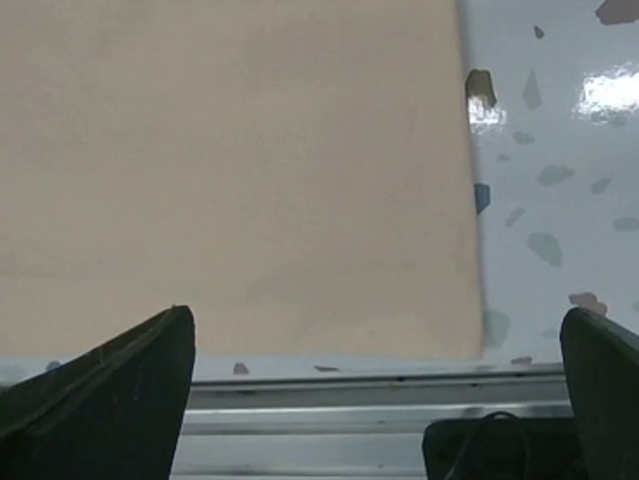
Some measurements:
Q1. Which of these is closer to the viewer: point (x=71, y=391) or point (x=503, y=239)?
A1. Point (x=71, y=391).

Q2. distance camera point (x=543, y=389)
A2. 32.0 centimeters.

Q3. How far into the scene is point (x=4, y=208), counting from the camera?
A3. 34.8 centimeters.

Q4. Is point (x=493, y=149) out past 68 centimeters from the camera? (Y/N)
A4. N.

